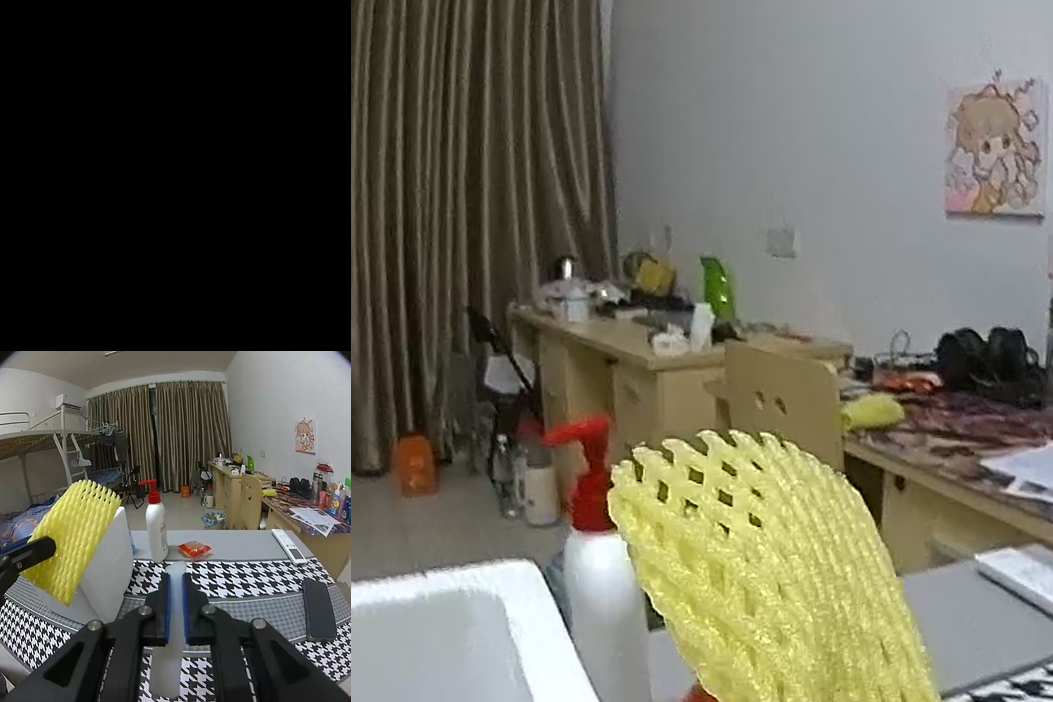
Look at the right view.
[request] How far off is the spot at column 898, row 309 from whoever took this picture?
[reply] ~1.94 m
[request] Could you estimate how far the spot at column 905, row 83 is from the camera?
[reply] ~1.86 m
[request] I need the actual distance from the spot at column 898, row 309 to the spot at column 905, row 83, not the on-screen one.
[reply] ~0.59 m
[request] Which is further into the scene, the spot at column 754, row 222 or the spot at column 440, row 425?
[reply] The spot at column 440, row 425
[request] What's the depth of the spot at column 436, row 252 in this frame?
[reply] ~3.66 m
[request] Estimate the camera's range to the spot at column 1000, row 173.
[reply] ~1.59 m
[request] need distance the spot at column 1000, row 173 to the spot at column 440, row 425
[reply] ~2.75 m
